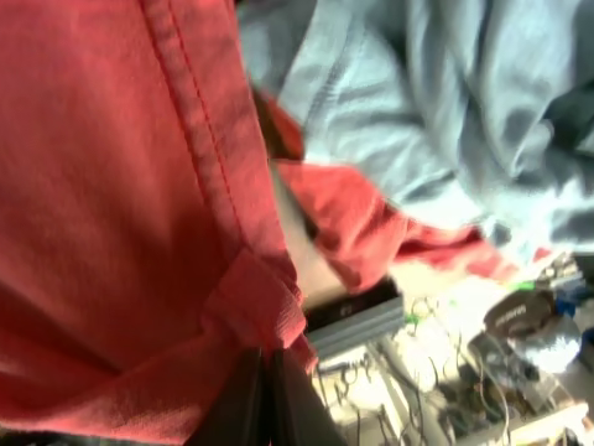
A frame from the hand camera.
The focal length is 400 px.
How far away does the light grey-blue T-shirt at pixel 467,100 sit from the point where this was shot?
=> 15.0cm.
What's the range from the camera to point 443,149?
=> 16.1cm.
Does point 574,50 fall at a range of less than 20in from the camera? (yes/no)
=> Yes.
